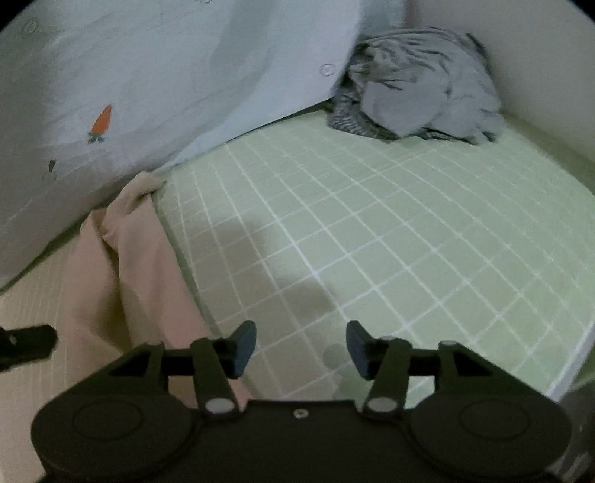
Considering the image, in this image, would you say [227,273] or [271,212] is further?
[271,212]

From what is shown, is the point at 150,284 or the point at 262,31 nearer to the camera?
the point at 150,284

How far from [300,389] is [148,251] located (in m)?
0.265

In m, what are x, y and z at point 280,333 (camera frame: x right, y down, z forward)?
(-0.019, 0.064, 0.226)

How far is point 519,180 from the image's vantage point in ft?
0.961

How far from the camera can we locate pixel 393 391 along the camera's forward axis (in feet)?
0.198

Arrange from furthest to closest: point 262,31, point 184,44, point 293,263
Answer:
point 262,31 → point 184,44 → point 293,263

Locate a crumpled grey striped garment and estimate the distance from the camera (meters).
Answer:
(420, 97), 0.352 meters

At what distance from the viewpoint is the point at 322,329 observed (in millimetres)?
222

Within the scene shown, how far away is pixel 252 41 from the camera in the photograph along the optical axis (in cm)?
38.1

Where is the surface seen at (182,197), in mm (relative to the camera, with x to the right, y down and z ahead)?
(-192, -95, 405)

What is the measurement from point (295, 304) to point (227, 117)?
0.416 metres

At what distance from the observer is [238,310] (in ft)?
0.811

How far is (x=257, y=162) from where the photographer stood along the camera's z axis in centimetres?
42.4

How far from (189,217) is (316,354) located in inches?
10.42

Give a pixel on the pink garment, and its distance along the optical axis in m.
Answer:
[138,260], 0.316 m

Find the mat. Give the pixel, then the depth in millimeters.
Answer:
[372, 223], 289 millimeters

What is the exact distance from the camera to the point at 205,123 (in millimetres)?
459

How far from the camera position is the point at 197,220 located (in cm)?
35.1

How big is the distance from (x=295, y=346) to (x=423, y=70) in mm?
446
